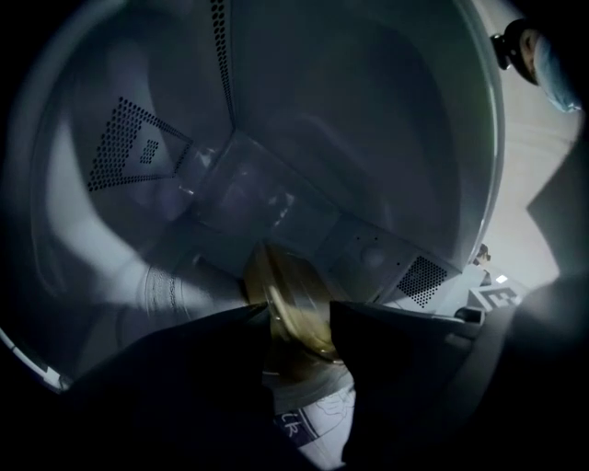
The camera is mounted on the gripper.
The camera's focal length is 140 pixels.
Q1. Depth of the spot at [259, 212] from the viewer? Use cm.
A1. Estimated at 26.8 centimeters.

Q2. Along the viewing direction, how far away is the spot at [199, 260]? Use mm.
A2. It's about 148 millimeters away.

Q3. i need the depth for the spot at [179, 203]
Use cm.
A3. The spot at [179, 203] sits about 16.9 centimeters away.

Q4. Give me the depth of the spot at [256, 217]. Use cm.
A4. It's about 26.9 centimeters away.

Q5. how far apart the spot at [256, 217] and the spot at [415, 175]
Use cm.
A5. Close to 25.5 centimeters.

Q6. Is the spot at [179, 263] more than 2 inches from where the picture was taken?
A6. yes

